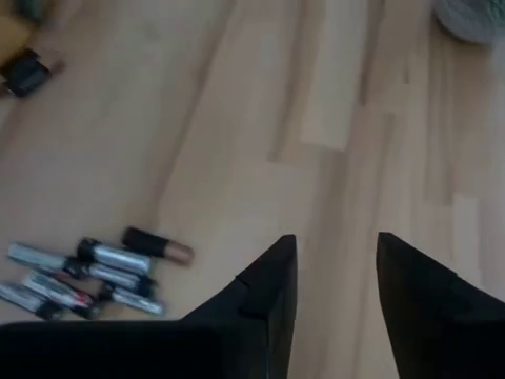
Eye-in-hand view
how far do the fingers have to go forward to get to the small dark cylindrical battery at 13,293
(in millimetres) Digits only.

82

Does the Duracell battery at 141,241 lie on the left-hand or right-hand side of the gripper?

left

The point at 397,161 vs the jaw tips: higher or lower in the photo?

higher

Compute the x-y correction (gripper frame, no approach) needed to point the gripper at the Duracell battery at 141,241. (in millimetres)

left by 118 / down by 59

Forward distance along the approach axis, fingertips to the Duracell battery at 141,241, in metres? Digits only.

0.11

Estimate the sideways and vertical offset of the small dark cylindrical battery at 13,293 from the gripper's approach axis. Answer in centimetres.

left by 19 / down by 8

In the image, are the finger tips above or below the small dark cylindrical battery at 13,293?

above

